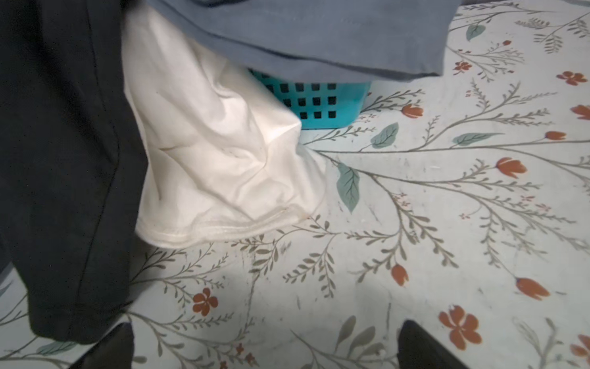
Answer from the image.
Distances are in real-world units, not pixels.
- dist the point at 343,220 to the point at 69,173? Round it. Reply in plain English.
- 15 centimetres or so.
- which is deeper the point at 179,61 or the point at 343,220
Reply in plain English.
- The point at 343,220 sits farther back.
- From this vantage point, how far off is the point at 67,56? Round it. Reply in plain English.
- 11 centimetres.
- Tell me how far into the scene the point at 186,277 sits, measured from the camera. Round it. Reply in plain English.
- Close to 16 centimetres.
- I want to know how far the point at 143,87 is from the point at 186,277. Round it. Reply in plain English.
- My estimate is 11 centimetres.
